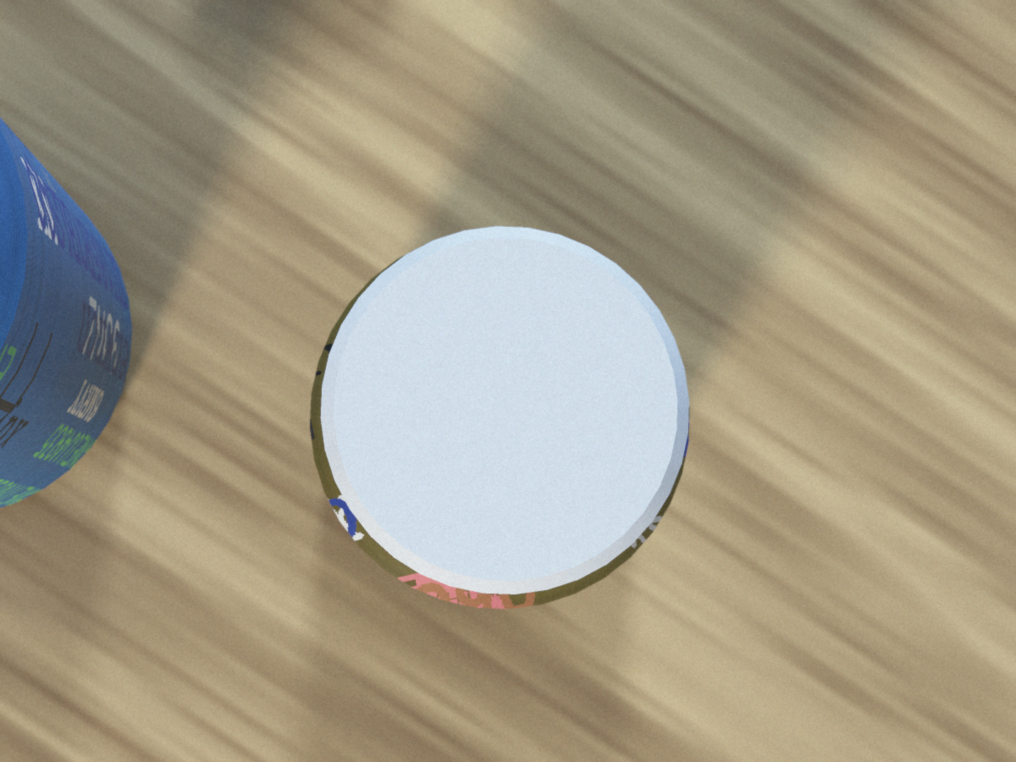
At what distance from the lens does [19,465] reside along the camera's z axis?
0.38 meters

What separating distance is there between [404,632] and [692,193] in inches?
4.09

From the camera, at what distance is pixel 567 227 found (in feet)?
1.42

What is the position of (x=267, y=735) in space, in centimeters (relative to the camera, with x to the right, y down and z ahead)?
(-4.6, 6.8, 42.2)

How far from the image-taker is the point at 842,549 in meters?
0.43

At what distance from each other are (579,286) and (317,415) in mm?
48

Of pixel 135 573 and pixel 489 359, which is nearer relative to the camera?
pixel 489 359

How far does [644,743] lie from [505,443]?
0.392 ft

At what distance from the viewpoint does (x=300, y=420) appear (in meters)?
0.43

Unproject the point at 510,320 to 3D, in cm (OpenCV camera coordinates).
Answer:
(0.0, -0.9, 32.8)

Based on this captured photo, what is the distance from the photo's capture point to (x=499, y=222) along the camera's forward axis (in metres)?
0.43

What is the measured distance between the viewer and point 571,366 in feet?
1.07

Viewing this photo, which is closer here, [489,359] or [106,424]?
[489,359]

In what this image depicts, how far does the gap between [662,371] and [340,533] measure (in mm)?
117

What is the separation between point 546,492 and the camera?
12.83 inches

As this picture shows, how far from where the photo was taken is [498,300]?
1.076ft

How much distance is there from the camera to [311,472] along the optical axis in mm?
427

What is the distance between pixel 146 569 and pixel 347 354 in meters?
0.12

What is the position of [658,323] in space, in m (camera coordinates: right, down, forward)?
(0.023, -0.009, 0.330)

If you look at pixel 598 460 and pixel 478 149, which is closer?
pixel 598 460

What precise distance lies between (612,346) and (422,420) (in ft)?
0.10
